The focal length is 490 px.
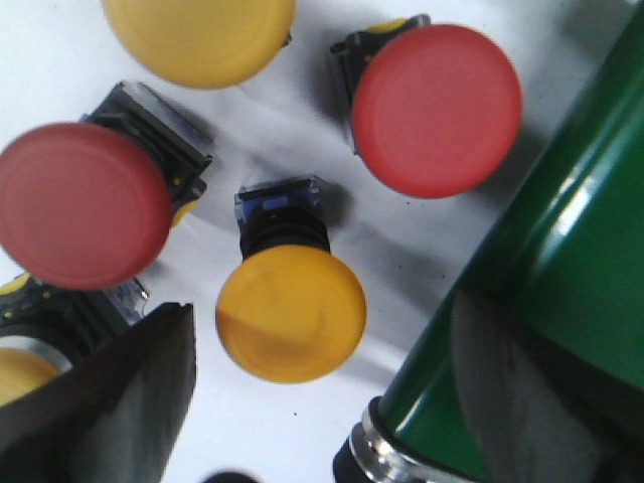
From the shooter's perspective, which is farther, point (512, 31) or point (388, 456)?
point (512, 31)

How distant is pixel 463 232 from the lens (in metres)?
0.202

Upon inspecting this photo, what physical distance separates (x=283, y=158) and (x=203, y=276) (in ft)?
0.189

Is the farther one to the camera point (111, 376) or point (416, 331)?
point (416, 331)

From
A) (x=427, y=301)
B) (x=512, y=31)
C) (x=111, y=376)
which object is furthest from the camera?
(x=427, y=301)

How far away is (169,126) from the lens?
0.154 metres

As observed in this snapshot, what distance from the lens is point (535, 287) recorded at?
132mm

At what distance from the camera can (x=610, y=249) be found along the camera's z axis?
130 mm

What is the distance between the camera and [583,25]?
0.587ft

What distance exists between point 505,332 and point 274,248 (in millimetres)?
56

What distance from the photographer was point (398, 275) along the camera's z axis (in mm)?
206

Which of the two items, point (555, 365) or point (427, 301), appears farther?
point (427, 301)

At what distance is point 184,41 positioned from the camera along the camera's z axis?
9.9 centimetres

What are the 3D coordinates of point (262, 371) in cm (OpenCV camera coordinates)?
(-1.6, 3.9, 12.8)

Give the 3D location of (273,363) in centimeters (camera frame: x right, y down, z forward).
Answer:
(-1.3, 3.7, 12.7)

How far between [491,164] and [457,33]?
3.0cm

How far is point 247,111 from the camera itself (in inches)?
7.02

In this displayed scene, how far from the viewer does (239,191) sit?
18.8 centimetres

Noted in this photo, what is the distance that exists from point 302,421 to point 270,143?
0.129m

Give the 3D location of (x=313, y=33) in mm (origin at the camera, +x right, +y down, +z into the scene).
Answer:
(-3, -64, 171)

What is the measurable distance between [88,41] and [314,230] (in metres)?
0.099

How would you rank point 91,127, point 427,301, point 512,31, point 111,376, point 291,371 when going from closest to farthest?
point 111,376, point 91,127, point 291,371, point 512,31, point 427,301

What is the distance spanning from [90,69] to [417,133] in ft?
0.395
